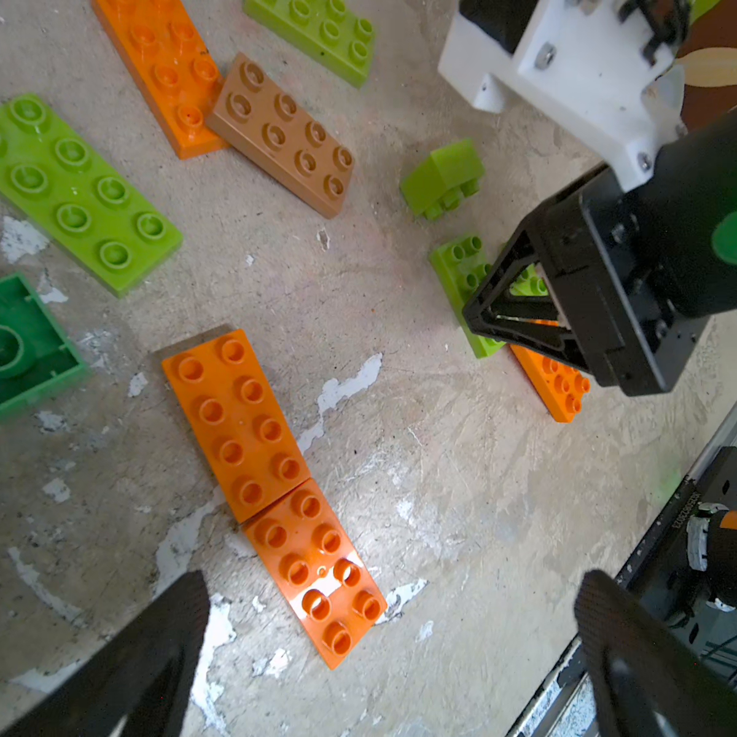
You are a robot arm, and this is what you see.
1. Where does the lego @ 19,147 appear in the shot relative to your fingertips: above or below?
Above
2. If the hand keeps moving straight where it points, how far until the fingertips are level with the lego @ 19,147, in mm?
91 millimetres
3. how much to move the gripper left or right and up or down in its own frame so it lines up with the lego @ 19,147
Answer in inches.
Left by 5.0 inches / up by 3.4 inches
